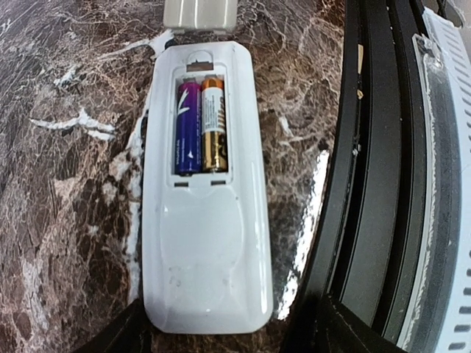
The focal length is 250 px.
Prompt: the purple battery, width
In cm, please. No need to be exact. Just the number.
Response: 1

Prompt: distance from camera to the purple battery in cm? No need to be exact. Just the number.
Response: 10

